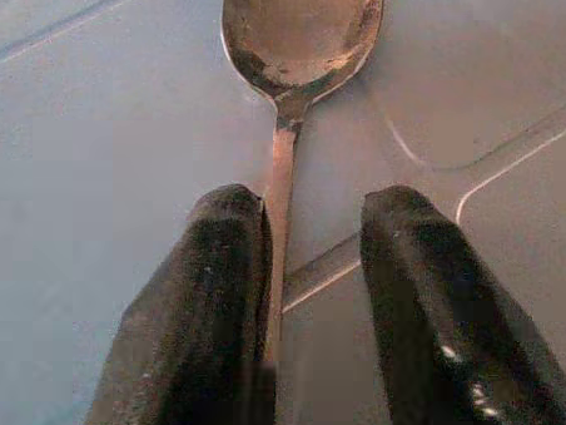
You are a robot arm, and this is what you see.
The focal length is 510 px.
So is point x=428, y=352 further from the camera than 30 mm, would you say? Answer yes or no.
yes
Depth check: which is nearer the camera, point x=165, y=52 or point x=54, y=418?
point x=54, y=418
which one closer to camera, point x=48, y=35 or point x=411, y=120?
point x=411, y=120
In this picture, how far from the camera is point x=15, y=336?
approximately 105 mm
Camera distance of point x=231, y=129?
approximately 115 mm
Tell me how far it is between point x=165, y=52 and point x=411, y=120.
approximately 64 mm
